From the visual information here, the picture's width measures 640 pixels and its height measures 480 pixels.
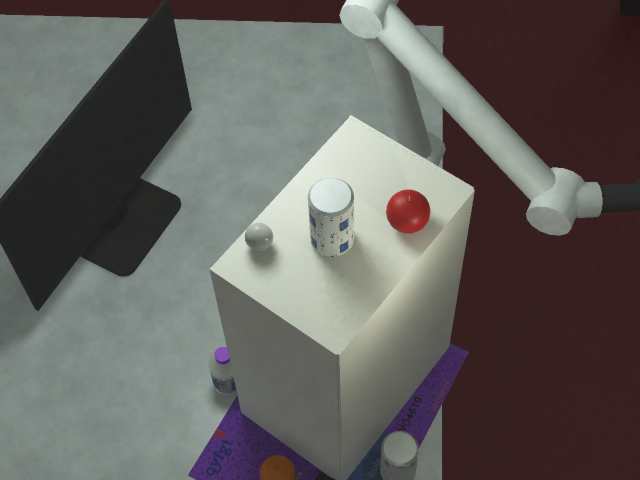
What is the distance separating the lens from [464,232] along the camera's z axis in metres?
1.843

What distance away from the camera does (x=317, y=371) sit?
1.719 metres

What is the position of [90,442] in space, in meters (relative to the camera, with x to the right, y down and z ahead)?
(-0.435, 0.384, 2.153)

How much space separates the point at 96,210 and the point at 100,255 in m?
0.135

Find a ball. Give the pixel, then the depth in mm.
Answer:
(259,236), 1674 mm

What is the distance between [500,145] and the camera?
190.7 cm

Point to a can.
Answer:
(399, 456)

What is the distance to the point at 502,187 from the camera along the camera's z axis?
3.506m

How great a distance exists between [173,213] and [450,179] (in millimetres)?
817

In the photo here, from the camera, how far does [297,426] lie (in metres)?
2.001

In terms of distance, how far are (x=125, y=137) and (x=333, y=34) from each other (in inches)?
25.73

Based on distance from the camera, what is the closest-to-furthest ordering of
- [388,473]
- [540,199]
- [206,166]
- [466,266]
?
[540,199] → [388,473] → [206,166] → [466,266]

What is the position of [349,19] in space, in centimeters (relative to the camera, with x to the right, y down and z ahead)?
(5.0, -37.5, 193.2)

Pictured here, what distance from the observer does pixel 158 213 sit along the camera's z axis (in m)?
2.401

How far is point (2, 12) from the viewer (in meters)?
3.931

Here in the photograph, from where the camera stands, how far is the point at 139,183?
8.011 ft

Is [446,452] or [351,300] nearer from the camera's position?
[351,300]

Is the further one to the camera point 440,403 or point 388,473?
point 440,403

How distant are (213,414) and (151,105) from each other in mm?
626
